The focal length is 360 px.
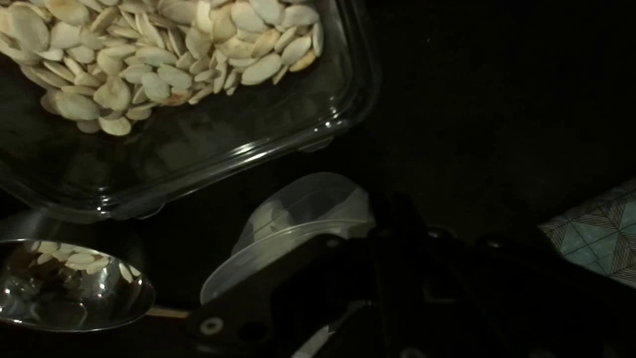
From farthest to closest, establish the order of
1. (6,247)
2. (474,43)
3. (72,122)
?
(6,247) → (474,43) → (72,122)

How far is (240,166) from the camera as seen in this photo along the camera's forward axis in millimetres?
191

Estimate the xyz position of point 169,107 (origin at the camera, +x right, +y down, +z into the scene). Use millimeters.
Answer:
(-91, -43, 219)

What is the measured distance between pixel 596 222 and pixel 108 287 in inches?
17.32

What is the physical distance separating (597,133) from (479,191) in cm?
10.1

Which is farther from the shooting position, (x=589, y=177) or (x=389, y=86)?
(x=589, y=177)

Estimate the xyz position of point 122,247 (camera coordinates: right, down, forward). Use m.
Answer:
(-0.136, 0.046, 0.250)

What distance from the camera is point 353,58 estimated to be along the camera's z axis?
0.513 feet

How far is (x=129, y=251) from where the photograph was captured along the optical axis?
9.99 inches

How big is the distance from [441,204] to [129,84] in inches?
10.64

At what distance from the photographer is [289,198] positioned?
0.278m

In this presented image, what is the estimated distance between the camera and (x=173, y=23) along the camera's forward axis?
179mm

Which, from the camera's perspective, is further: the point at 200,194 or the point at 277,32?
the point at 200,194

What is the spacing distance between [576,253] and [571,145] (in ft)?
0.359

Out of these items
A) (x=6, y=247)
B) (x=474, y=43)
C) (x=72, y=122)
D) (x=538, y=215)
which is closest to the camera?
(x=72, y=122)

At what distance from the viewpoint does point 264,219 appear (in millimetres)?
277

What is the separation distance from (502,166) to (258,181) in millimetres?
208

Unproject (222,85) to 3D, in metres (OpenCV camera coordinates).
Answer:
(-0.054, -0.052, 0.201)

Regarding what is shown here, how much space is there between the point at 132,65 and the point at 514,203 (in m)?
0.339

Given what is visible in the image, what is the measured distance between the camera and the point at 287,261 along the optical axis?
0.110 m

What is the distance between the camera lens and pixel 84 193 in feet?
0.617

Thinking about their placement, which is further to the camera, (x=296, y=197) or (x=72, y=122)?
(x=296, y=197)

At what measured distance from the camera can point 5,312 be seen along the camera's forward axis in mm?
262
